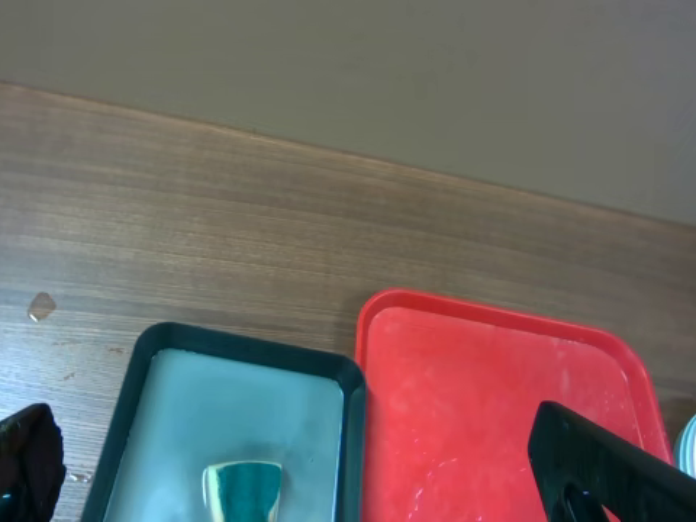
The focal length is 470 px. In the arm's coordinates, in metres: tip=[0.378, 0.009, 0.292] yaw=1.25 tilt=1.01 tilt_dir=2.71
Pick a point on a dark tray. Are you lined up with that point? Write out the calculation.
Dark tray: pixel (167, 392)
Going straight down, the gripper lands at: (225, 514)
Error right in the image ≈ -0.055 m
Error up in the image ≈ 0.088 m
Image right, in the arm's axes = (cos(yaw), sin(yaw)) = (cos(1.25), sin(1.25)) = (0.315, 0.949)
Image up, in the arm's axes = (-sin(yaw), cos(yaw)) = (-0.949, 0.315)
Move = error right · image right + error up · image up = -0.055 · (0.315, 0.949) + 0.088 · (-0.949, 0.315) = (-0.101, -0.024) m
New position = tip + move = (0.378, 0.009) + (-0.101, -0.024) = (0.277, -0.015) m
Length of the move = √((-0.101)² + (-0.024)²) = 0.104 m
Lined up (within 0.02 m)? 0.104 ≥ 0.02, so no
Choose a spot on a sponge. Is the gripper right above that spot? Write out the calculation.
Sponge: pixel (241, 486)
Going straight down, the gripper lands at: (225, 514)
Error right in the image ≈ 0.009 m
Error up in the image ≈ 0.017 m
Image right, in the arm's axes = (cos(yaw), sin(yaw)) = (cos(1.25), sin(1.25)) = (0.315, 0.949)
Image up, in the arm's axes = (-sin(yaw), cos(yaw)) = (-0.949, 0.315)
Move = error right · image right + error up · image up = 0.009 · (0.315, 0.949) + 0.017 · (-0.949, 0.315) = (-0.013, 0.014) m
New position = tip + move = (0.378, 0.009) + (-0.013, 0.014) = (0.365, 0.023) m
Length of the move = √((-0.013)² + 0.014²) = 0.019 m
Lined up (within 0.02 m)? 0.019 < 0.02, so yes
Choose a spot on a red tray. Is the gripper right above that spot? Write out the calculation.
Red tray: pixel (485, 392)
Going straight down, the gripper lands at: (225, 514)
Error right in the image ≈ 0.231 m
Error up in the image ≈ 0.104 m
Image right, in the arm's axes = (cos(yaw), sin(yaw)) = (cos(1.25), sin(1.25)) = (0.315, 0.949)
Image up, in the arm's axes = (-sin(yaw), cos(yaw)) = (-0.949, 0.315)
Move = error right · image right + error up · image up = 0.231 · (0.315, 0.949) + 0.104 · (-0.949, 0.315) = (-0.026, 0.252) m
New position = tip + move = (0.378, 0.009) + (-0.026, 0.252) = (0.352, 0.261) m
Length of the move = √((-0.026)² + 0.252²) = 0.253 m
Lined up (within 0.02 m)? 0.253 ≥ 0.02, so no
